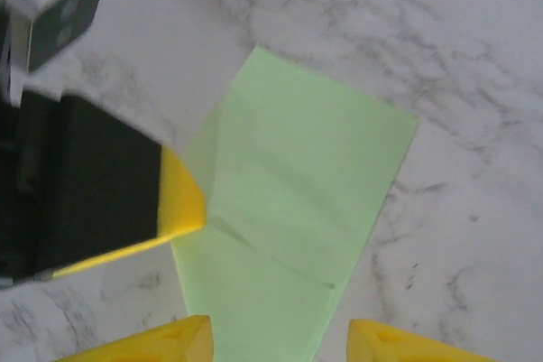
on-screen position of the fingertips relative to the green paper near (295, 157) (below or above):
Below.
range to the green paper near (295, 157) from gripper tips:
12.1 centimetres.
